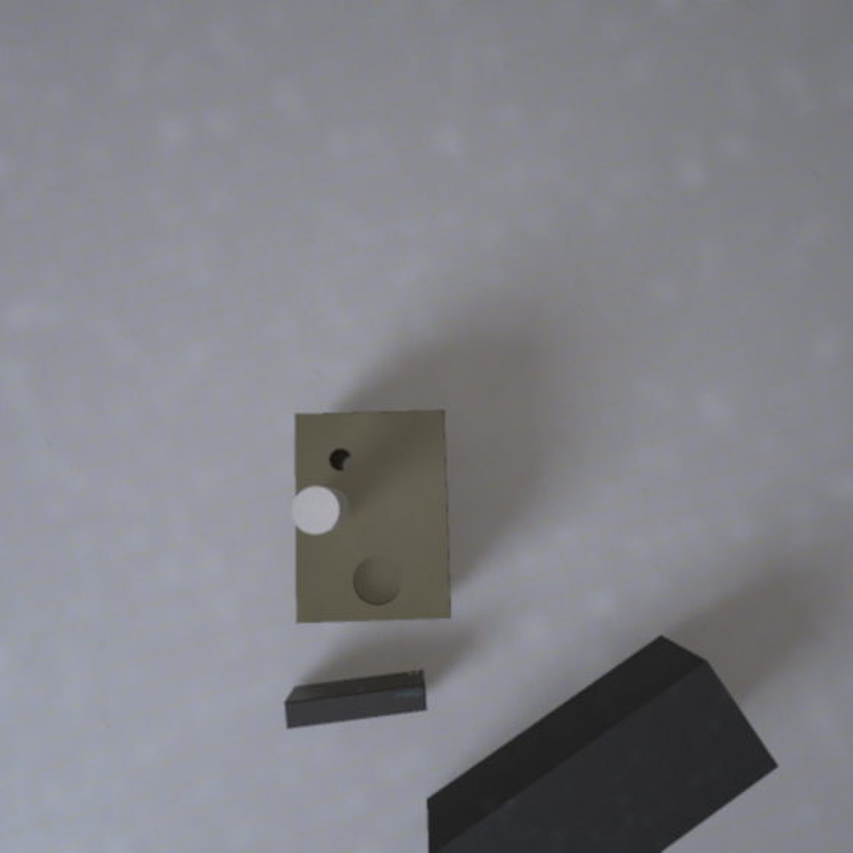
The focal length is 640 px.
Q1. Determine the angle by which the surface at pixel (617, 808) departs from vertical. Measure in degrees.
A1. 90 deg

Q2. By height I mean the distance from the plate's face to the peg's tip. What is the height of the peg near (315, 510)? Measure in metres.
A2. 0.040 m

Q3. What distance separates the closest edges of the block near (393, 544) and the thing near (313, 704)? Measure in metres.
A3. 0.036 m

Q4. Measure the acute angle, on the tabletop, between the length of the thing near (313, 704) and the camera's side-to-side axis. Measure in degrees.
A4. 7 deg

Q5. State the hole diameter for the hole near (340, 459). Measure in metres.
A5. 0.011 m

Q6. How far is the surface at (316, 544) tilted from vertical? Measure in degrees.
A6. 90 deg

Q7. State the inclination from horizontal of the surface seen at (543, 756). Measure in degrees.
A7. 90 deg

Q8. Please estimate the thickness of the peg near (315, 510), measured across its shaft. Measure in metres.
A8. 0.019 m

